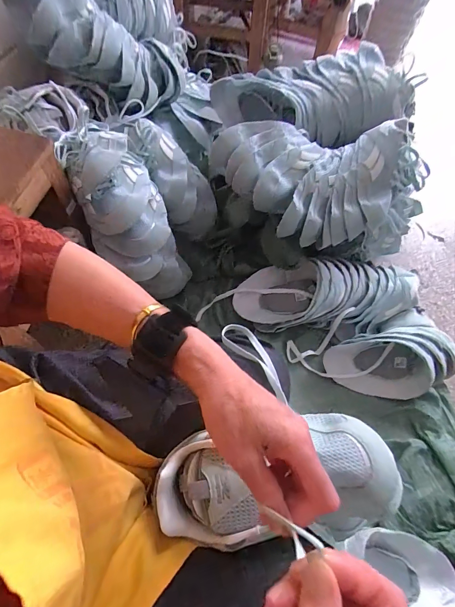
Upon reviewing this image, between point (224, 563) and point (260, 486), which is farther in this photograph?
point (224, 563)

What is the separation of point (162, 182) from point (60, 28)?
15.88 inches

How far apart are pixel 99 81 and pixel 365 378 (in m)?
0.96

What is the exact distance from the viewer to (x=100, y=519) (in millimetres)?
287

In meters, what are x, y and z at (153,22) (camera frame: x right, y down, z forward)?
(-0.222, -0.838, 0.962)

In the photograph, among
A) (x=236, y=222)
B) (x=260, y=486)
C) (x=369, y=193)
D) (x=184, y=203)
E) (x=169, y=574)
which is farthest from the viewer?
(x=236, y=222)

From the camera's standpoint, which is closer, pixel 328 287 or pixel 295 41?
pixel 328 287

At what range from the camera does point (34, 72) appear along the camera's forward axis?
799mm

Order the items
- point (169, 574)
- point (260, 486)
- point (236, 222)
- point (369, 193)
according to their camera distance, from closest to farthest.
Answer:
1. point (260, 486)
2. point (169, 574)
3. point (369, 193)
4. point (236, 222)

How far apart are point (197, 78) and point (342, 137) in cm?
52.8

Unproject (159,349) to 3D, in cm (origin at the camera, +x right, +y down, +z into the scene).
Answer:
(-5.3, 3.6, 25.2)

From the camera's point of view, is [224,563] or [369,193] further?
[369,193]

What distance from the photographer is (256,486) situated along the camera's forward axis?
23.8 cm

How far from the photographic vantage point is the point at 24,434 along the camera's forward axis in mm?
238

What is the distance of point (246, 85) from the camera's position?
2.397 ft

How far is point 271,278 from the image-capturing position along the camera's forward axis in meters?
0.82

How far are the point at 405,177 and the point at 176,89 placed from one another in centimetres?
64.6

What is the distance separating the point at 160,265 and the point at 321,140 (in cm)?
46.6

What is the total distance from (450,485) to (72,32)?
50.59 inches

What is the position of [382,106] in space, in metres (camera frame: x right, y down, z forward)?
(0.339, -0.432, 0.706)

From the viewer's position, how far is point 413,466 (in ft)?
2.30

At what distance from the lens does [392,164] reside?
63.6 cm

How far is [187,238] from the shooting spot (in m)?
0.90
